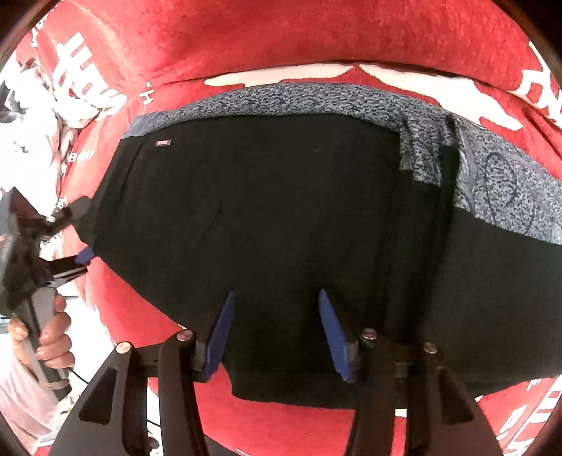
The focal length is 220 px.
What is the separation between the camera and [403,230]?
111mm

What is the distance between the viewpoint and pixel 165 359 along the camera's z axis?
0.194 feet

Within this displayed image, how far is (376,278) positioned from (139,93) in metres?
0.494

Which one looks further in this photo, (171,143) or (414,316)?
(171,143)

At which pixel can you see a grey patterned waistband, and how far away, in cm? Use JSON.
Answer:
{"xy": [299, 100], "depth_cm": 12.9}

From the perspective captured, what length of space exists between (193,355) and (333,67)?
25.1 centimetres

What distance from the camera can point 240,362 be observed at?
0.131 meters

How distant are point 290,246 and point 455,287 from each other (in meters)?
0.101

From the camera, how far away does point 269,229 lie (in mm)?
139

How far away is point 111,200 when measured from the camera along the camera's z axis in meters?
0.195

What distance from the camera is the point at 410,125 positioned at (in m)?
0.101

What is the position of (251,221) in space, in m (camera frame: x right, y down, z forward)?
(-0.017, -0.011, 0.144)

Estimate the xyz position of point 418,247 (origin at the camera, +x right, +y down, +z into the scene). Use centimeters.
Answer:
(8.1, 0.5, 10.6)

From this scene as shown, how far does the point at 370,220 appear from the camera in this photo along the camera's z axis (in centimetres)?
12.1

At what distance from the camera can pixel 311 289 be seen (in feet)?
0.411

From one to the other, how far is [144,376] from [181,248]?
108 millimetres

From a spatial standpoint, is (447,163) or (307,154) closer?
(447,163)

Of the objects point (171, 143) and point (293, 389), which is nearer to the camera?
point (293, 389)
